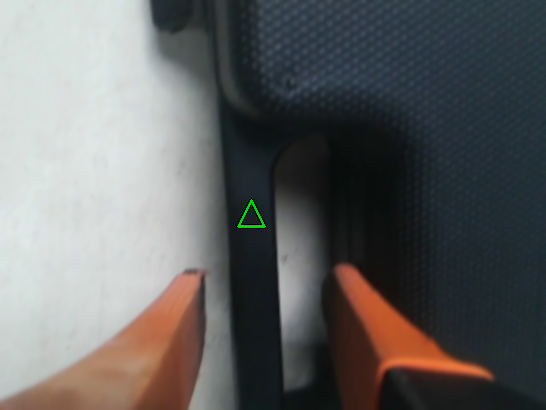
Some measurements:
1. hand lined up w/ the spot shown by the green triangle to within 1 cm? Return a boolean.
False
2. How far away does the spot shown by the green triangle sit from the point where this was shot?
The depth is 11.5 cm.
